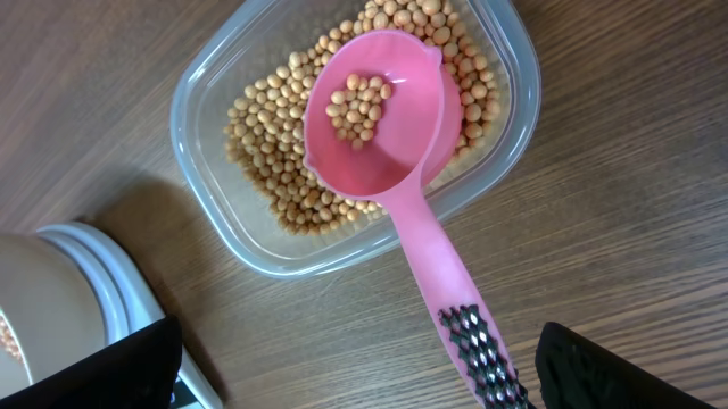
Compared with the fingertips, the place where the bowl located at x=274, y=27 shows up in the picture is higher.
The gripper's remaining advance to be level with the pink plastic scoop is 10.0 cm.
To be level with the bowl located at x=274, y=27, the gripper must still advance 11.2 cm.
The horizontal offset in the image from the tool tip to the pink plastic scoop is 0.9 cm to the right.
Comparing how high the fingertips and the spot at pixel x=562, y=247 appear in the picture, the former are lower.
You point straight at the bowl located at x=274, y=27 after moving 4.0 cm to the left and 7.5 cm up.
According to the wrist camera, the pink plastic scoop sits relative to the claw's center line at 0.9 cm up.
